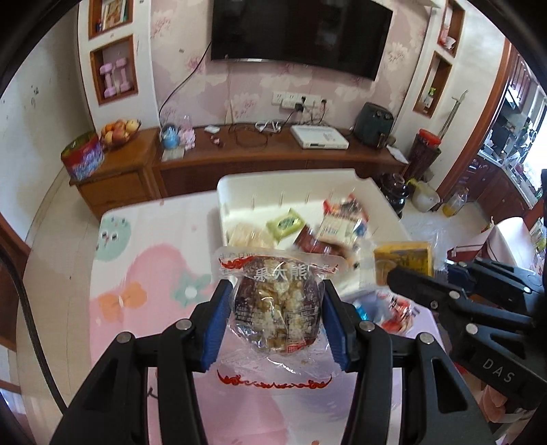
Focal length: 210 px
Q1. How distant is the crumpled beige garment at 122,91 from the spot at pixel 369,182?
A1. Not in this picture.

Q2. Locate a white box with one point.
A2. 319,137

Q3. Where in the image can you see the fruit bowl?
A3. 119,131

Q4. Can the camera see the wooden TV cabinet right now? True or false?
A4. True.

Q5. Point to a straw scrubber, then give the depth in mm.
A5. Straw scrubber not found.

